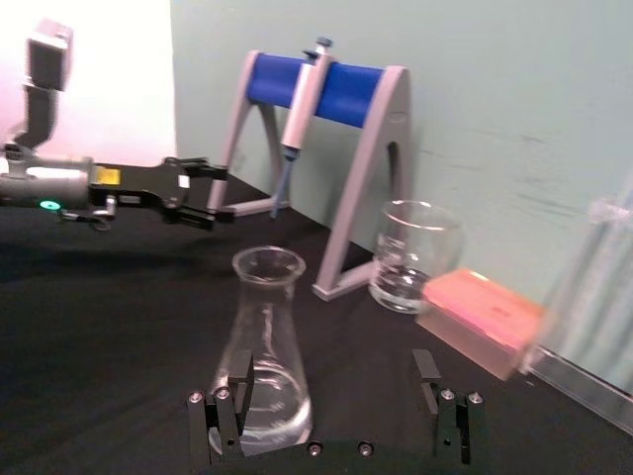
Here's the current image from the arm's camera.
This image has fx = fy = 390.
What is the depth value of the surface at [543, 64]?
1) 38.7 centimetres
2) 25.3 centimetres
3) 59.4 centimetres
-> 1) 38.7 centimetres
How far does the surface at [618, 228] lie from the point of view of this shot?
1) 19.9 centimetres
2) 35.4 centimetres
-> 2) 35.4 centimetres
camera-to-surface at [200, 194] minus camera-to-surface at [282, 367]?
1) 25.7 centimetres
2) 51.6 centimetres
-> 2) 51.6 centimetres
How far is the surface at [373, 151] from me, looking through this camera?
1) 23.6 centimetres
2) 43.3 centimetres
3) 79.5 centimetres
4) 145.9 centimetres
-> 2) 43.3 centimetres
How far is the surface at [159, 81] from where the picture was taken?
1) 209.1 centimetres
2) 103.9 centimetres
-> 2) 103.9 centimetres
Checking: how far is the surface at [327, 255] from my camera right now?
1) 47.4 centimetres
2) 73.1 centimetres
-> 1) 47.4 centimetres
